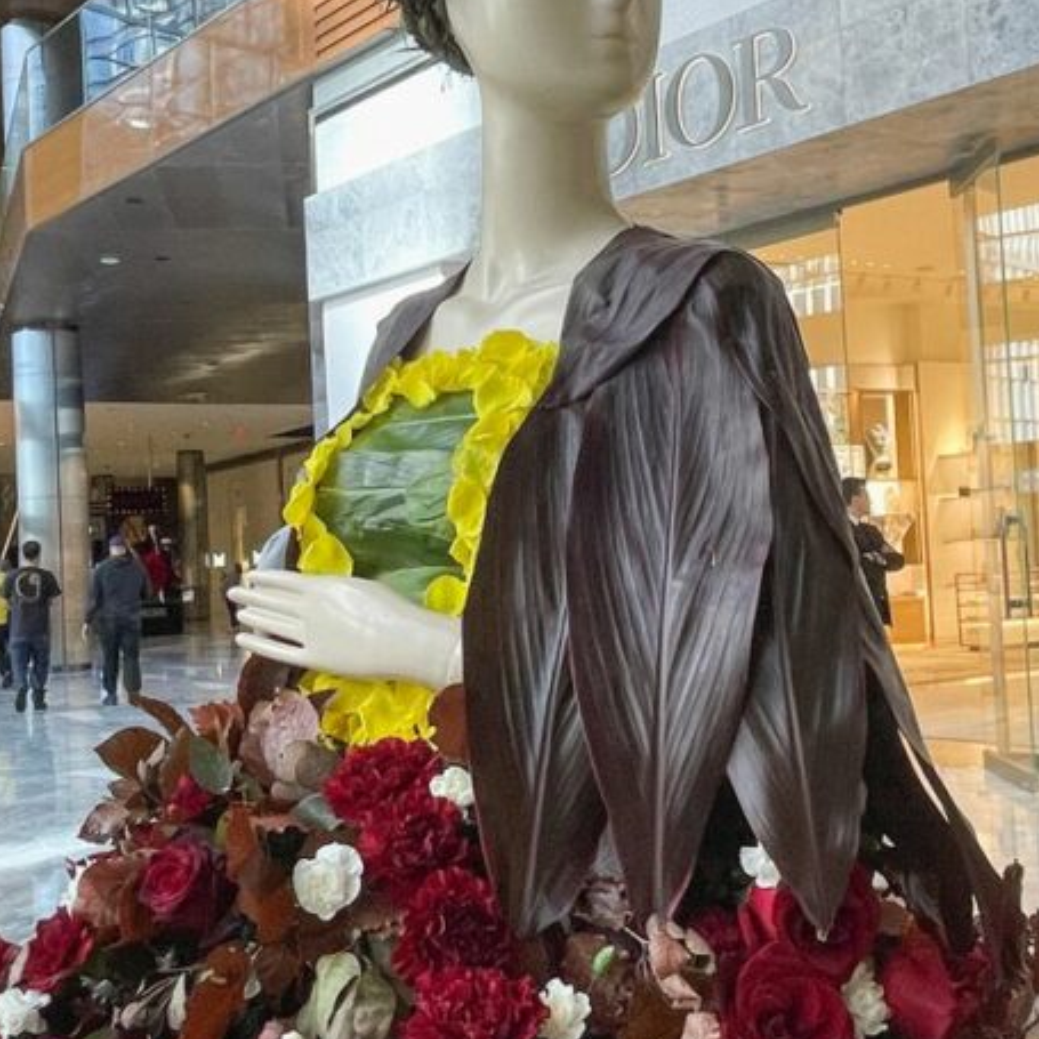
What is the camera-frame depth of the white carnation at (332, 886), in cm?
110.1
